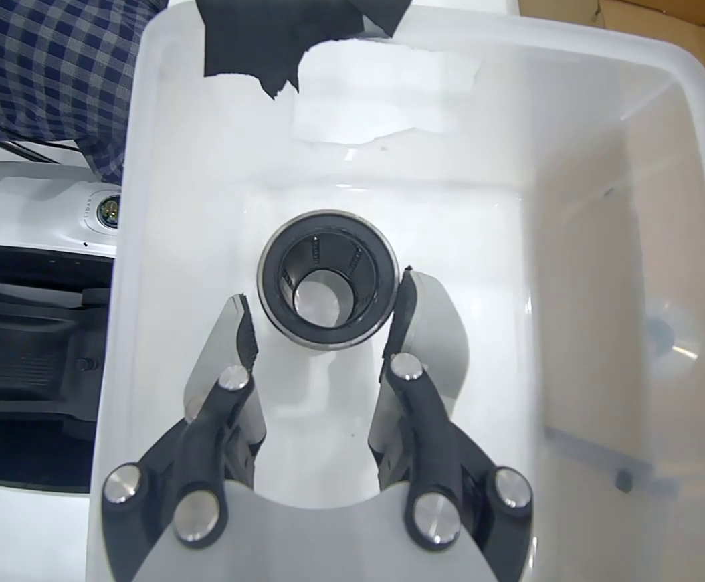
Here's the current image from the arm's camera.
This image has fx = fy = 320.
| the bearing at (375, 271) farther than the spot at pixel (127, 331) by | 4 centimetres. |
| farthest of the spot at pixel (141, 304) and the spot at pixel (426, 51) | The spot at pixel (426, 51). |
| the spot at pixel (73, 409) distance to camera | 43 centimetres. |
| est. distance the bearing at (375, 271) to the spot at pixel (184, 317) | 11 centimetres. |
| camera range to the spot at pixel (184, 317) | 16 centimetres. |
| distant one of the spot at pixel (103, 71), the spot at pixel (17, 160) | The spot at pixel (17, 160). |
